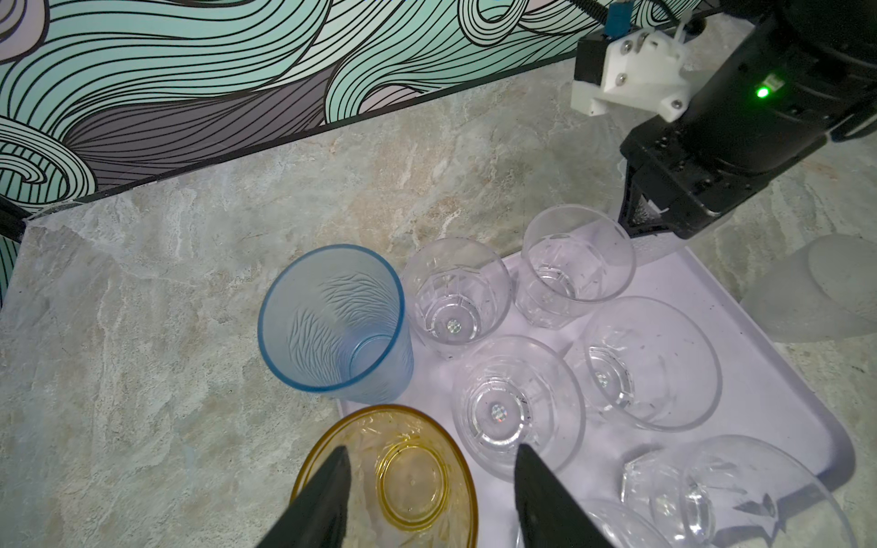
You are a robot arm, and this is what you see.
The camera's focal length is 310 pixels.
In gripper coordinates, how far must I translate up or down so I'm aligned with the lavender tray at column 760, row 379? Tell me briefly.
The gripper should go 11.0 cm down.

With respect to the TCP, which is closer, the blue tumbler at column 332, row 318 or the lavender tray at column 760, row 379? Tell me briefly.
The closer one is the blue tumbler.

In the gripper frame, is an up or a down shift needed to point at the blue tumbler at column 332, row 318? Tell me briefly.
Shift down.

